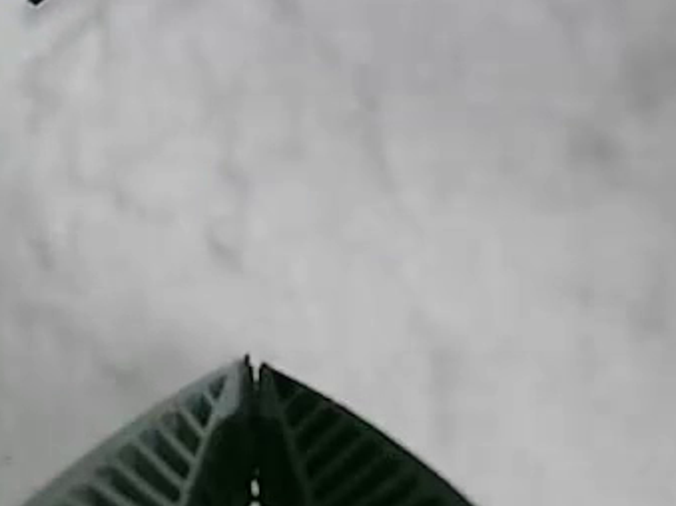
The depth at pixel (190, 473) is 104 millimeters.
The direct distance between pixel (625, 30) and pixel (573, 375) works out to 55 millimeters.
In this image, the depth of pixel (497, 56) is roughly 149 millimeters.
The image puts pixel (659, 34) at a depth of 144 millimeters.
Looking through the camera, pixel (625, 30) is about 145 millimeters away.
